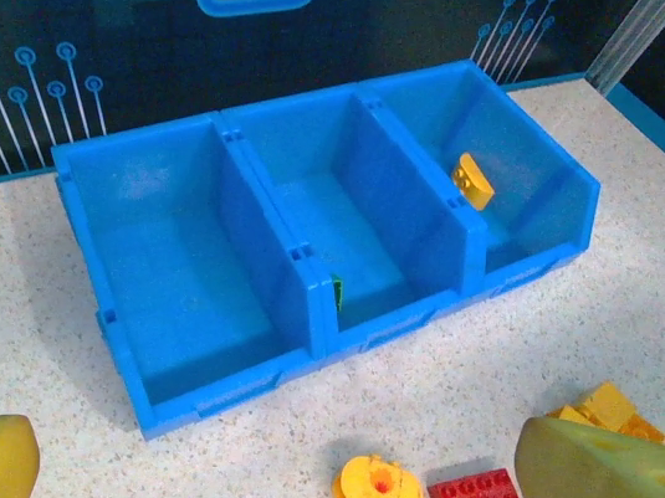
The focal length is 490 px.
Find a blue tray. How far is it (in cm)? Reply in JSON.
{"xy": [219, 222], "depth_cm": 51.4}
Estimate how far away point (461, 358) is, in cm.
46.2
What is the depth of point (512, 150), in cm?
51.2
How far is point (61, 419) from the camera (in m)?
0.39
